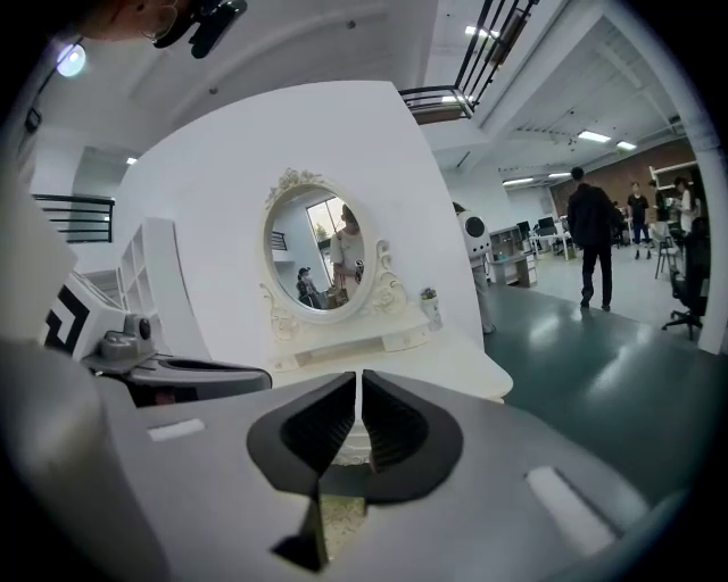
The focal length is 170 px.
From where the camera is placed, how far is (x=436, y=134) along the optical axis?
1.839m

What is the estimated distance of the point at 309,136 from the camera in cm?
63.1

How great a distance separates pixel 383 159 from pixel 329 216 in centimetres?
34.3

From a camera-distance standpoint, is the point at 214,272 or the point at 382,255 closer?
the point at 382,255

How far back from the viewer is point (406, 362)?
526 millimetres

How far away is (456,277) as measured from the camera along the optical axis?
675mm

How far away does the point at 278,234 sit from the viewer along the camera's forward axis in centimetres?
73.8

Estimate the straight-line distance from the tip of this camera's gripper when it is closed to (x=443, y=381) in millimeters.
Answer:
400

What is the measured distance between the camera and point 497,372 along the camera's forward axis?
327 millimetres

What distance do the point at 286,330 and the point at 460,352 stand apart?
733 mm

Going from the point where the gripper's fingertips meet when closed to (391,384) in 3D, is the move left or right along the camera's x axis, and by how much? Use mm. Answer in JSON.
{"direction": "right", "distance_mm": 23}

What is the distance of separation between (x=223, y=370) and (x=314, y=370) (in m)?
0.616

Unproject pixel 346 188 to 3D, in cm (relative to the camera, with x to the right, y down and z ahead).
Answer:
(-6.3, -41.7, 65.5)

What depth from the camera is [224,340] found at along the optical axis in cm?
87.0

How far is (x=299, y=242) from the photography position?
2.432 feet

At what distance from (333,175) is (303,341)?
743 mm

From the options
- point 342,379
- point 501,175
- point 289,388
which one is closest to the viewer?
point 289,388

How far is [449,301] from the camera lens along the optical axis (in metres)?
0.684

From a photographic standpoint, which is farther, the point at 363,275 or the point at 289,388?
the point at 363,275

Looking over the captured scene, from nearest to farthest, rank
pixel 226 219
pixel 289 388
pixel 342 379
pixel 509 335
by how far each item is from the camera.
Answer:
pixel 289 388
pixel 342 379
pixel 226 219
pixel 509 335

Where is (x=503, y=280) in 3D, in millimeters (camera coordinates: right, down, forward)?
(3019, -168, 3043)

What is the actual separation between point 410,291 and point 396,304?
76 millimetres

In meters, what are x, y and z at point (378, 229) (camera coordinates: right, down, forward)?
(0.067, -0.239, 0.669)

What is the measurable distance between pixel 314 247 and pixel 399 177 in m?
0.475

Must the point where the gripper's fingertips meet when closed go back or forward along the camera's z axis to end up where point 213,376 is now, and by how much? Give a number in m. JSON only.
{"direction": "back", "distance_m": 0.021}

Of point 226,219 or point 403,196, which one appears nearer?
point 403,196

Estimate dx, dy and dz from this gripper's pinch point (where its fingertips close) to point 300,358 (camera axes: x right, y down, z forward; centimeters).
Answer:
(-25.8, 25.6, 59.0)
